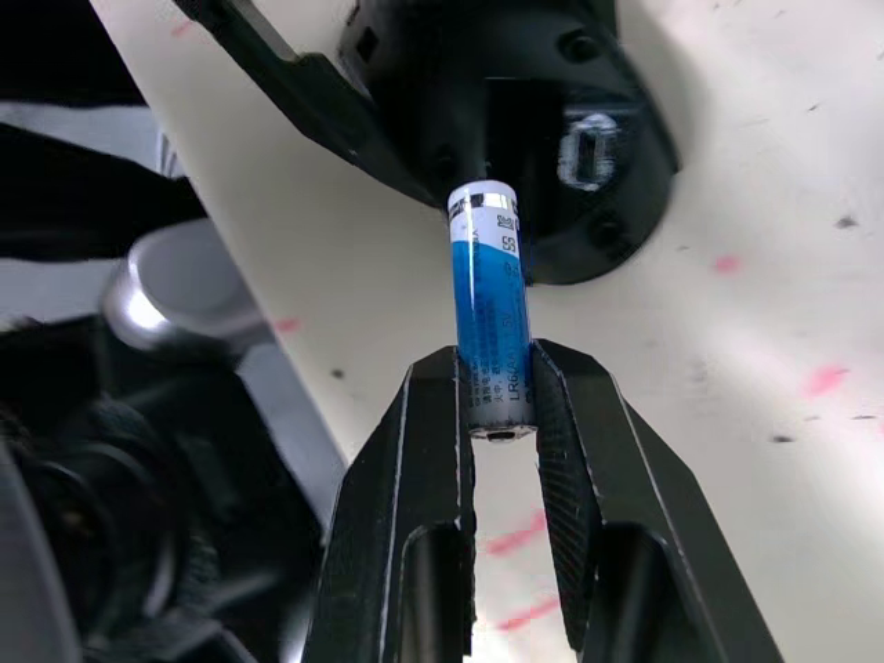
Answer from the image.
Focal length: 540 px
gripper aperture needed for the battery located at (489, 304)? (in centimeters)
Maybe 1.3 cm.
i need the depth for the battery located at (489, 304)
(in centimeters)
Somewhere near 9.7 cm.
